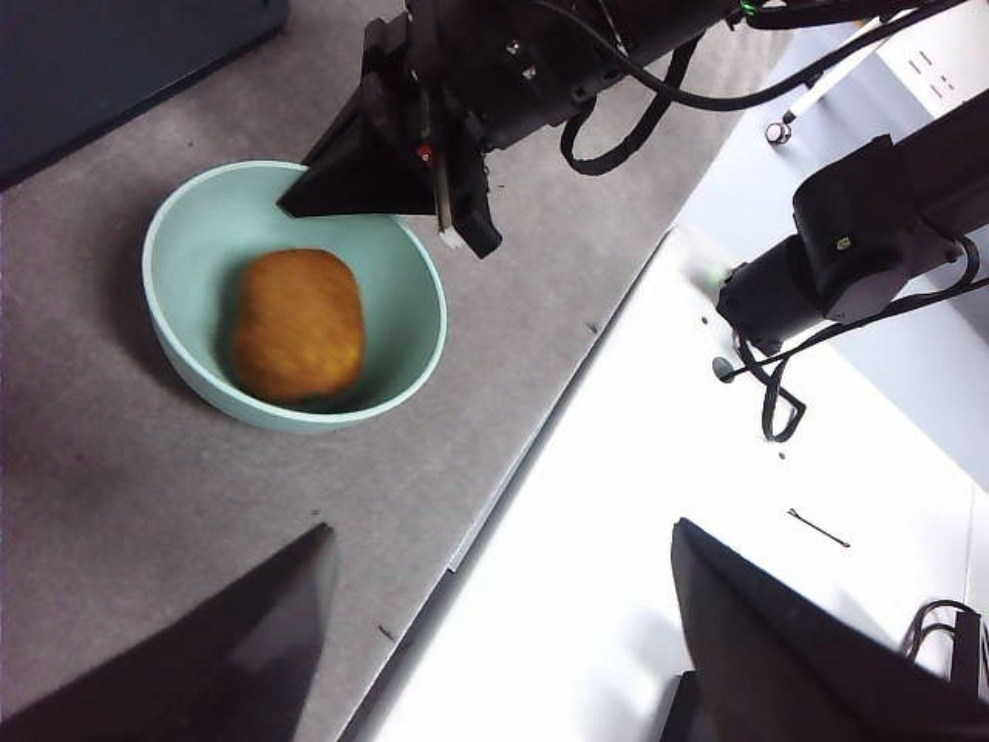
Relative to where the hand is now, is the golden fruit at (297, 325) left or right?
left
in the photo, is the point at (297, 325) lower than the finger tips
no
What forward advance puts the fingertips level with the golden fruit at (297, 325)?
16.9 centimetres
